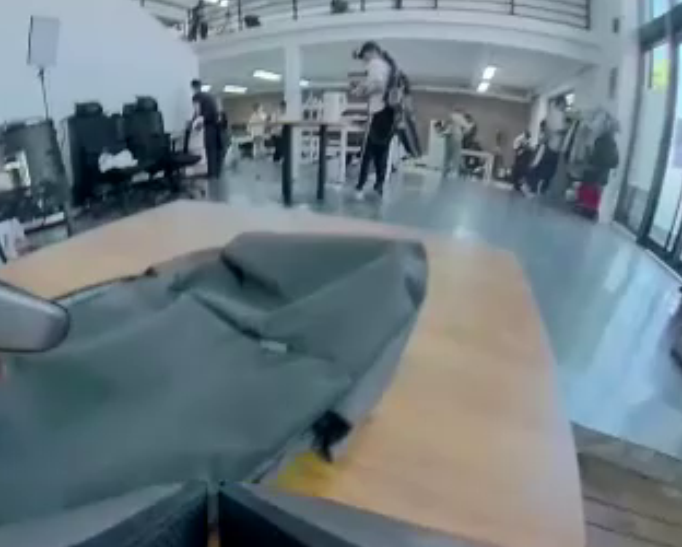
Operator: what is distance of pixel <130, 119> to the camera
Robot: 2.97 m
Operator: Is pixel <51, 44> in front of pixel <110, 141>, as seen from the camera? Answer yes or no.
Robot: yes
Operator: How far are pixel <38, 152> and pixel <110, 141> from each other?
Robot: 0.79 m
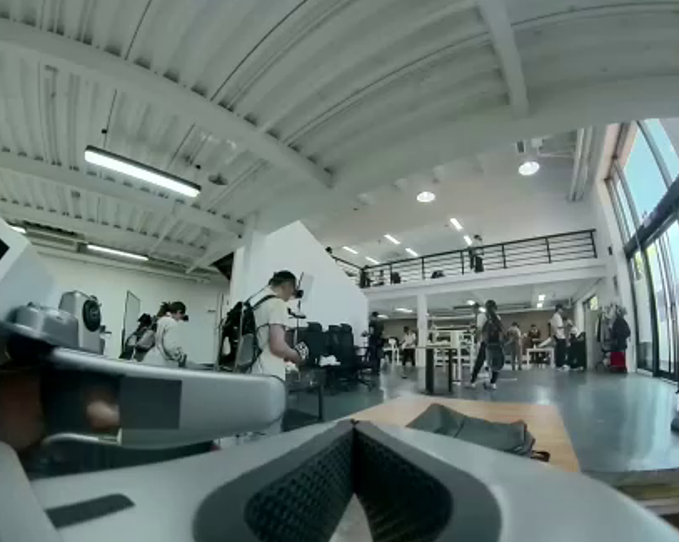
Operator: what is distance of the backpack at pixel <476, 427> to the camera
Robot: 0.78 m
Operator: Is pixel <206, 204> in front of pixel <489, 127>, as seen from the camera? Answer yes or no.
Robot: no
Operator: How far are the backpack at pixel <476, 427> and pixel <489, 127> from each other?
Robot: 2.11 m
